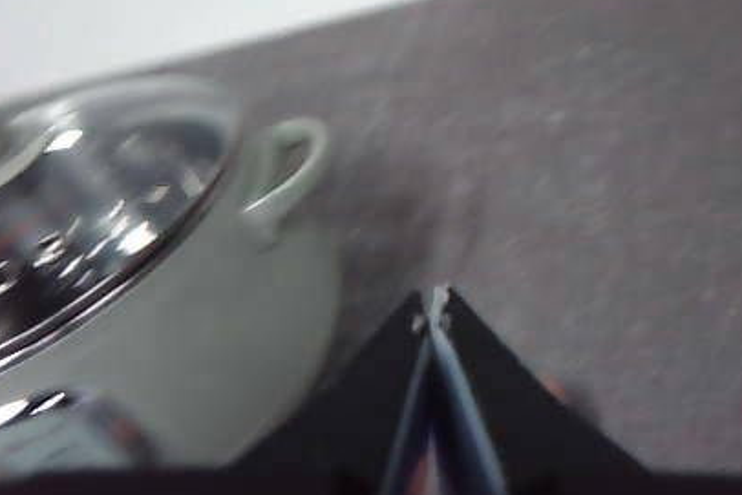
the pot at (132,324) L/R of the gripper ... left
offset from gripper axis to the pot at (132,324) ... left 0.119 meters; down 0.110 meters
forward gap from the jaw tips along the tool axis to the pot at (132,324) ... 0.166 meters
